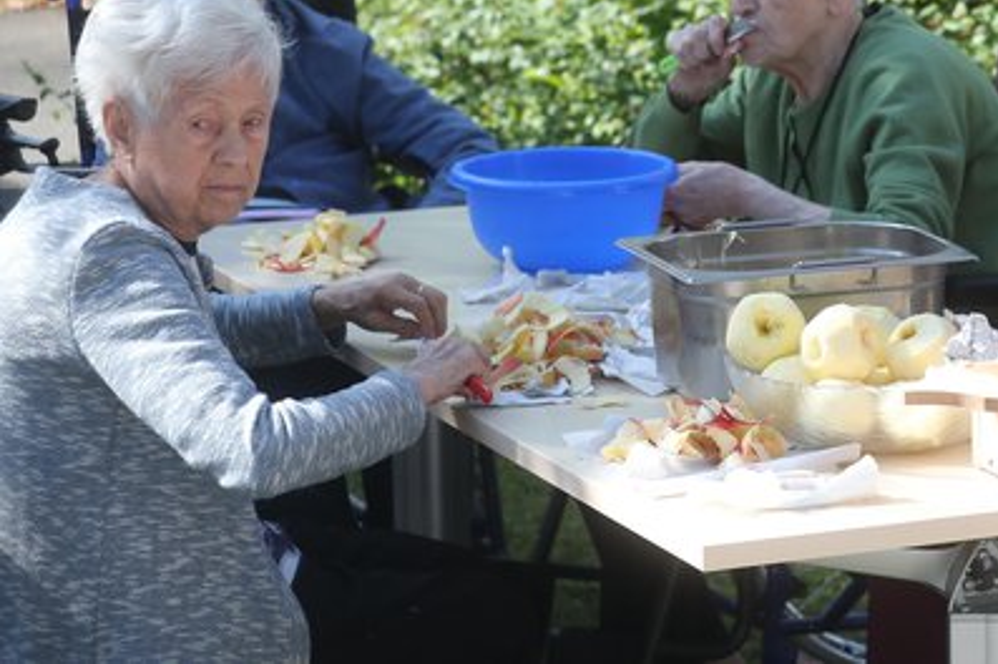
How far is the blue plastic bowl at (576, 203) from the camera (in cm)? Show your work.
Opposite edges: (449, 176), (676, 176)
Real size ≈ 33.5 cm
Apparent size = 676 - 449 = 227 px
Focal length ≈ 4190 px
Depth = focal length * real size / apparent size = 4190 * 33.5 / 227 = 618.3 cm
